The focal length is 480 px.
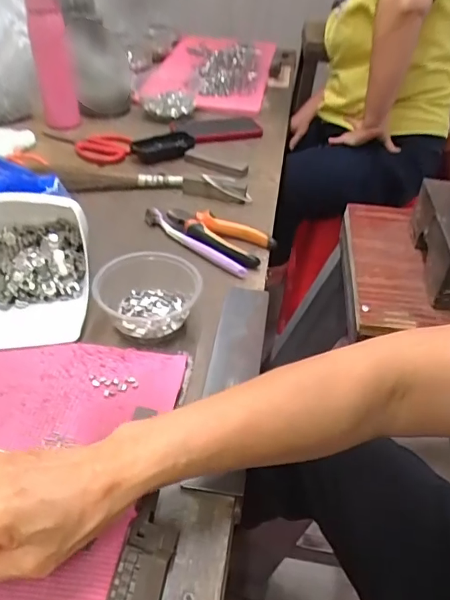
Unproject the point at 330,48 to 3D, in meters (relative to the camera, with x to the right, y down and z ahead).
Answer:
(0.273, -0.653, 1.245)

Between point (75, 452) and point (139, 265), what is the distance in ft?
0.813

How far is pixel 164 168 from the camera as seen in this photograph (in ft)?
2.593

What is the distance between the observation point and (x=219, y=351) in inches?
18.81

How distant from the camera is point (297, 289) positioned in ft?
4.942

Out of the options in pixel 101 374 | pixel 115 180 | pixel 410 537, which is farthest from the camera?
pixel 115 180

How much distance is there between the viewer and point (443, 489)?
0.525 m

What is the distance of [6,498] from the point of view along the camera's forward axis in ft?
0.892

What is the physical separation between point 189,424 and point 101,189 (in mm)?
506

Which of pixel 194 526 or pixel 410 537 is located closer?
pixel 194 526

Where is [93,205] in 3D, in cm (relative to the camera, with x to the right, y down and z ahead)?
(-18.3, -13.2, 67.1)

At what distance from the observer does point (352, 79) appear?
3.879ft

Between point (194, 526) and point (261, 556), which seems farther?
point (261, 556)

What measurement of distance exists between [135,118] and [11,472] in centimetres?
84.0

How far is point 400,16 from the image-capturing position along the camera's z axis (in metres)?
1.040

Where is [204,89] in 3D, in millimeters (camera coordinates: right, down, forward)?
(-43, -436, 994)

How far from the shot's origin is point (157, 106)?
0.926 meters

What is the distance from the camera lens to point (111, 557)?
0.325m

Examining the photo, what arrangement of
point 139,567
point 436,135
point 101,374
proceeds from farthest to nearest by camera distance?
point 436,135 → point 101,374 → point 139,567

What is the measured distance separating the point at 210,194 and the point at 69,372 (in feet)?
1.235

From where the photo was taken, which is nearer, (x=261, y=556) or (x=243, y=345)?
(x=243, y=345)

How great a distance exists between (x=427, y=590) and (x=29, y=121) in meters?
0.927

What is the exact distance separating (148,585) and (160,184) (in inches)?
21.75
